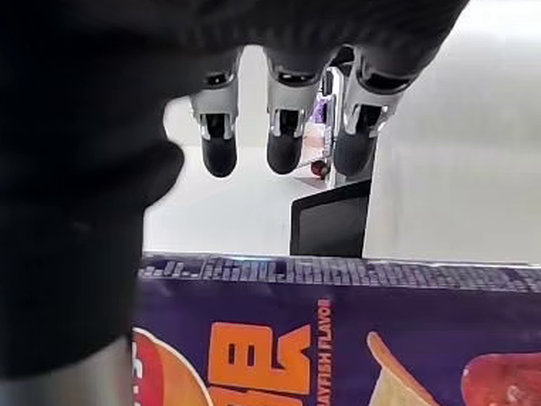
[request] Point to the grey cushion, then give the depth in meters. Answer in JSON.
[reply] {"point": null, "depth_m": null}
[request] I need to know if pixel (374, 376) is closer than 0.19 meters to the camera. Answer in JSON.
[reply] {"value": true}
